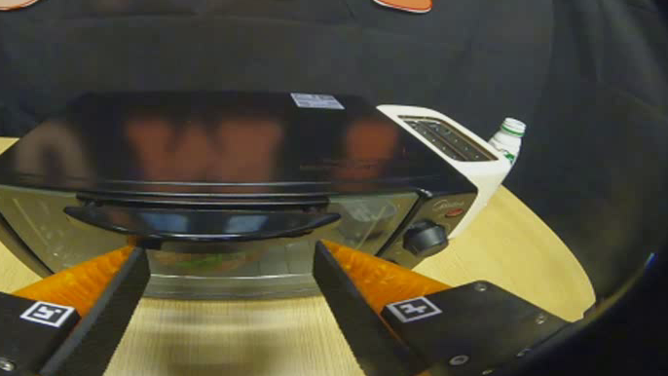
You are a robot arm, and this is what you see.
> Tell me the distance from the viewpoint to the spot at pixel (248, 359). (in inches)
Roughly 10.1 inches from the viewpoint.
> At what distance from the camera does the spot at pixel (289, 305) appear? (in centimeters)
33.0 centimeters.
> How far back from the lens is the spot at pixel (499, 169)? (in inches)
About 14.6 inches.
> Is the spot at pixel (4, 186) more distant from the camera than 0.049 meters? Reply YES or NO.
YES.
